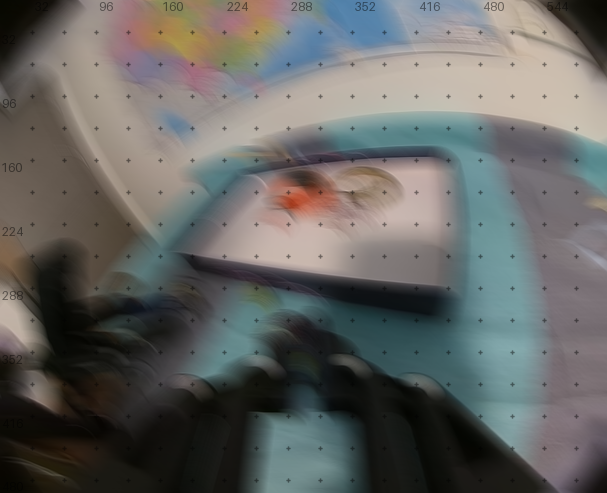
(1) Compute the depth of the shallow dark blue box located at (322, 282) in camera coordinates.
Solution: 153 mm
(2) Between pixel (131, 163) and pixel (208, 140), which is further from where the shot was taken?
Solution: pixel (131, 163)
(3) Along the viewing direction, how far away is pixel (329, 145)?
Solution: 357 mm
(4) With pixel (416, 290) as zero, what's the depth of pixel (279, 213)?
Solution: 160 mm
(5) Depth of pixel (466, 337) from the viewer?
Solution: 111 mm
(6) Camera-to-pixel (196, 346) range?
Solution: 192 mm
